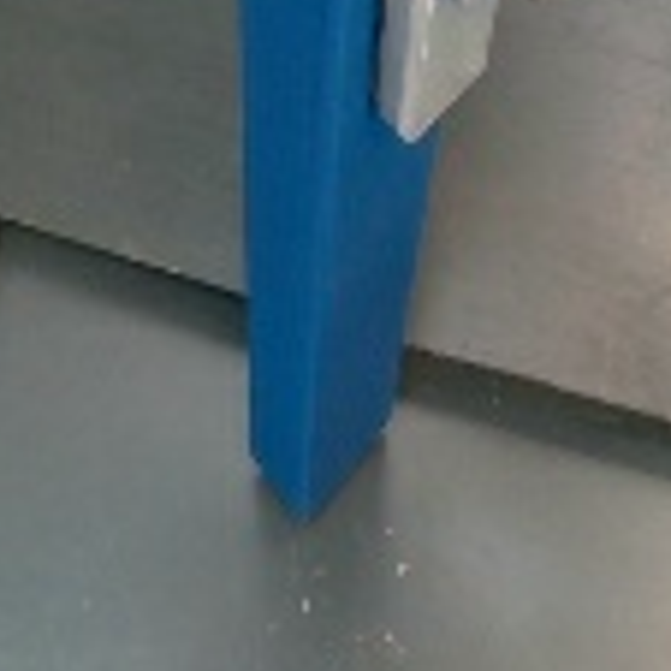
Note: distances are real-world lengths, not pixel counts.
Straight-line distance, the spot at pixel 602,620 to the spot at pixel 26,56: 7 inches.
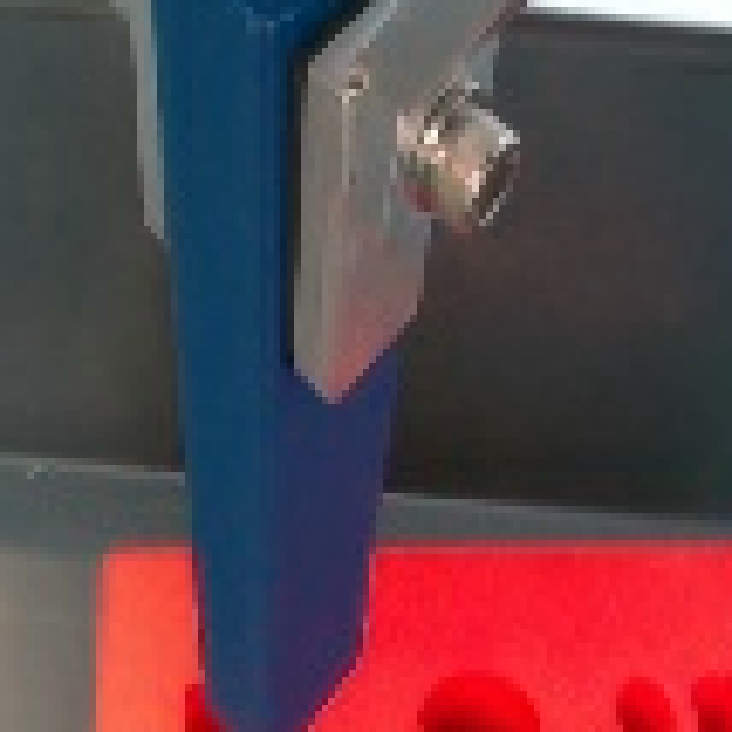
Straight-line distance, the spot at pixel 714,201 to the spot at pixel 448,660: 6 inches.
